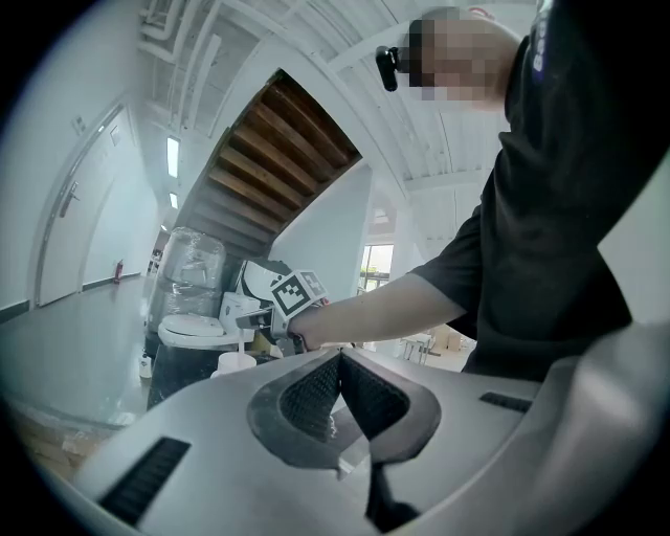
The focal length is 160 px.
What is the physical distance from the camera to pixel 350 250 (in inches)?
60.53

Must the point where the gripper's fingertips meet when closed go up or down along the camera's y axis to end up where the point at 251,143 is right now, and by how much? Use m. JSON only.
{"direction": "up", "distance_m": 1.280}

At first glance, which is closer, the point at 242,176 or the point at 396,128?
the point at 396,128

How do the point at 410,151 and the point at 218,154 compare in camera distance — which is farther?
the point at 410,151

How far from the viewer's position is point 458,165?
4.726ft

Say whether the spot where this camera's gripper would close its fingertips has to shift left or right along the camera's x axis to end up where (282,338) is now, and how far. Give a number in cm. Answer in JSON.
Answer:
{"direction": "left", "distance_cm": 10.7}

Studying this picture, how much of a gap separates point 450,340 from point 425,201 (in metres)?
4.514

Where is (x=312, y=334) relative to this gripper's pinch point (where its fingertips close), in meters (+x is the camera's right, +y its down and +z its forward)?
(-0.051, 0.065, 0.156)

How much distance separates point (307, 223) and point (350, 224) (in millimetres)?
661

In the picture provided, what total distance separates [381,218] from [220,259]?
2601 millimetres

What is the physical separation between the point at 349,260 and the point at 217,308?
4.224 feet

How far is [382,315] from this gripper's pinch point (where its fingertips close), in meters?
0.148

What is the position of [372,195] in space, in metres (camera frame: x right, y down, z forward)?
(0.392, -0.808, 1.647)

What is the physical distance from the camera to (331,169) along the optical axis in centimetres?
172.7

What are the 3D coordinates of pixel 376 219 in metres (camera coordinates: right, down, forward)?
(0.751, -0.924, 2.892)

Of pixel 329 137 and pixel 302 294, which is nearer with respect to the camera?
pixel 302 294

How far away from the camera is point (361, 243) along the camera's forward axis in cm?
152.1

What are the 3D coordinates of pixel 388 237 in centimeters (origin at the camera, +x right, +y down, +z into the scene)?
(111.8, -65.9, 327.3)

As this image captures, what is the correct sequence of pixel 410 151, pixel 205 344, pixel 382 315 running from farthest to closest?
pixel 410 151, pixel 205 344, pixel 382 315

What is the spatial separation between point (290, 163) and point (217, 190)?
950mm

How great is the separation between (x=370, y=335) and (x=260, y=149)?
73.74 inches

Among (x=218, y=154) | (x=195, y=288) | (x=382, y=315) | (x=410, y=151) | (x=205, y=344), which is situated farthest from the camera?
(x=410, y=151)

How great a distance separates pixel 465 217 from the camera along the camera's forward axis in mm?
2226

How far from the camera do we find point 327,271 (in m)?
1.611

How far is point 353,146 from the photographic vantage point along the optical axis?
1.531 m

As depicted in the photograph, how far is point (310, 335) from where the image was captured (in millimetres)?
267

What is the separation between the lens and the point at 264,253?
7.810 feet
